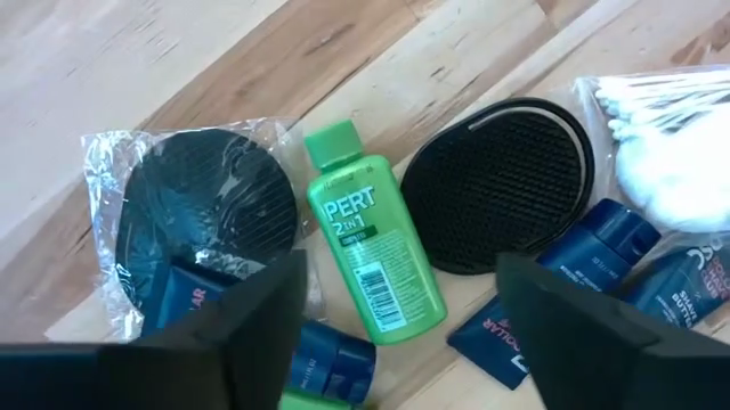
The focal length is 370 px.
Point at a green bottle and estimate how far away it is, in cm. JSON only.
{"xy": [367, 256], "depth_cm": 15.4}
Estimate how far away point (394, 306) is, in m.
0.157
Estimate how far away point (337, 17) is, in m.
0.165
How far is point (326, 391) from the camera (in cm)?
16.1
